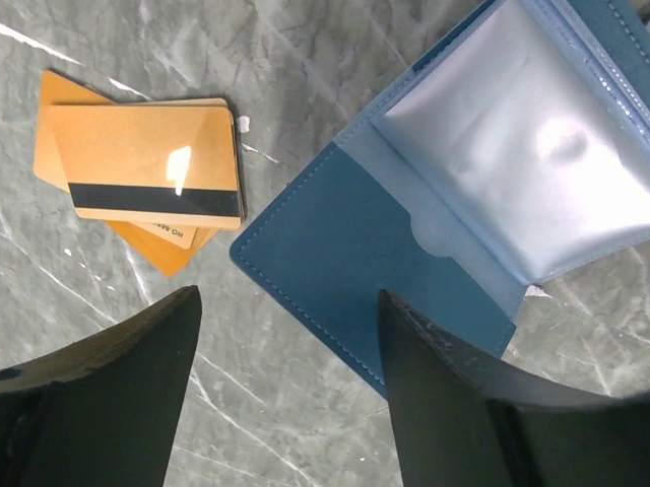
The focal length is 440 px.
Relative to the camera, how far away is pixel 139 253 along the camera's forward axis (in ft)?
0.731

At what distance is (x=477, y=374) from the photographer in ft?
0.256

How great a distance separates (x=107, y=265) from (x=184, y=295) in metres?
0.127

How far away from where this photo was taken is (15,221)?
22.8 centimetres

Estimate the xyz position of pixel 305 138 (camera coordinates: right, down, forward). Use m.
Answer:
(-0.008, -0.044, 0.182)

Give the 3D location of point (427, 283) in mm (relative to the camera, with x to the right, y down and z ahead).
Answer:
(37, 15, 161)

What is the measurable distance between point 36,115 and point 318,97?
0.134m

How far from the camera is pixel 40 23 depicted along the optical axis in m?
0.177

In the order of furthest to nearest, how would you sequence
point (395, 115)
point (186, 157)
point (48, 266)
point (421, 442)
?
point (48, 266), point (186, 157), point (395, 115), point (421, 442)

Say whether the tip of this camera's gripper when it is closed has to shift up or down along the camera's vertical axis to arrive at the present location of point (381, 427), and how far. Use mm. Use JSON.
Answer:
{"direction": "down", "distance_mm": 88}

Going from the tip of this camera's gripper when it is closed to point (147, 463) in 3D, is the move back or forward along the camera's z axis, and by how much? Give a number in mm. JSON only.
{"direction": "back", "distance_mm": 50}

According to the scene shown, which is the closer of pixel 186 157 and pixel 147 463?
pixel 147 463

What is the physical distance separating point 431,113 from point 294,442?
0.701ft

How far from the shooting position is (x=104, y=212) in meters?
0.208

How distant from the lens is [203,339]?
244mm

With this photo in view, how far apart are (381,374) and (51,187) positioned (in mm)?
186

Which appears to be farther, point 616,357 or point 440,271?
point 616,357

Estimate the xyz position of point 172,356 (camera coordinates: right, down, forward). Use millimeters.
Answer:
(-41, 31, 116)

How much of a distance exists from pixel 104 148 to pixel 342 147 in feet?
0.366

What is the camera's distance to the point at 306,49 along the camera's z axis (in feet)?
0.546

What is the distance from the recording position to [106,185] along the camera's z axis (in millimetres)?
200

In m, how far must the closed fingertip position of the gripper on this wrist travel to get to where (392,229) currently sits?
0.045

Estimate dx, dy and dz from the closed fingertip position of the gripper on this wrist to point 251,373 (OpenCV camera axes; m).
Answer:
(-0.030, 0.057, 0.102)

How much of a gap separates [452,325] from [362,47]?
0.108 m

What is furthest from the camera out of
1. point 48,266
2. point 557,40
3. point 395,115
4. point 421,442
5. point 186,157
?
point 48,266

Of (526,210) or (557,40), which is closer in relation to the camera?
(557,40)

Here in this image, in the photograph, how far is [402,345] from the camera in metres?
0.111
